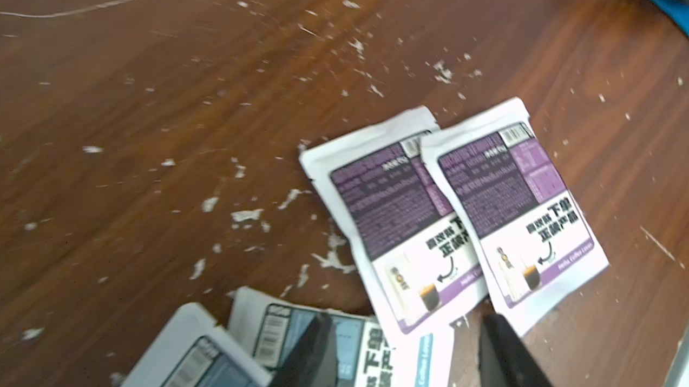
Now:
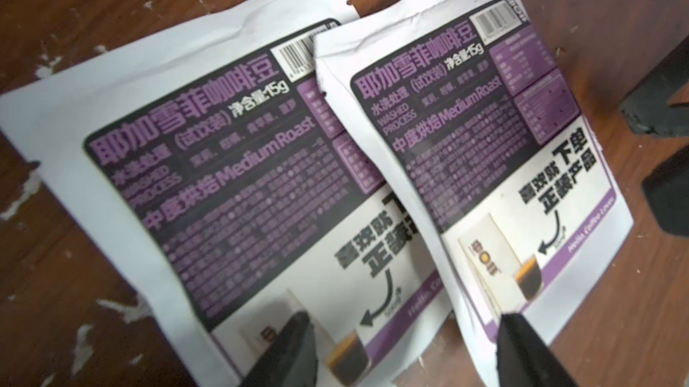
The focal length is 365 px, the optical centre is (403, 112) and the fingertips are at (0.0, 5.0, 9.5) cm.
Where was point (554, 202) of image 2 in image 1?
[548, 237]
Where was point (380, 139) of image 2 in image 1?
[450, 188]
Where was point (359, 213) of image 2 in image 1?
[438, 224]
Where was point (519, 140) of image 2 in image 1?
[526, 198]
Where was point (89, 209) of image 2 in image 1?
[330, 200]
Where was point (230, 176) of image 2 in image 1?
[382, 196]
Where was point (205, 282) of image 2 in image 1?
[371, 239]
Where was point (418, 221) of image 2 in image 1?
[470, 233]
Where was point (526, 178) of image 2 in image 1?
[530, 219]
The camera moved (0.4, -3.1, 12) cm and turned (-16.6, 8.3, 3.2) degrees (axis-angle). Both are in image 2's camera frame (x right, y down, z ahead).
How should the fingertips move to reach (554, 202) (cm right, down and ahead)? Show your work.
In image 1: (548, 237)
Lens distortion: small, but non-square pixels can throw off triangulation
Depth ≈ 13.5 cm
Right of the camera ≈ 5.6 cm
Down from the camera ≈ 3.1 cm
From the fingertips = (right, down, depth) - fingertips = (5.6, 3.1, 13.5) - (0.0, 5.0, 9.5) = (5.6, -1.9, 4.0) cm
Is that point where the fingertips would close? no
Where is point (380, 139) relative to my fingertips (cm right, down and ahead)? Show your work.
In image 1: (450, 188)
Lens distortion: small, but non-square pixels can throw off triangulation
Depth ≈ 11.6 cm
Right of the camera = (x - centre x) · depth / focal length = (380 - 403) · 11.6 / 365 = -0.7 cm
Down from the camera = (y - centre y) · depth / focal length = (139 - 112) · 11.6 / 365 = 0.9 cm
From the fingertips = (right, down, depth) - fingertips = (-0.7, 0.9, 11.6) - (0.0, 5.0, 9.5) = (-0.7, -4.1, 2.1) cm
Is that point where the fingertips would close? no
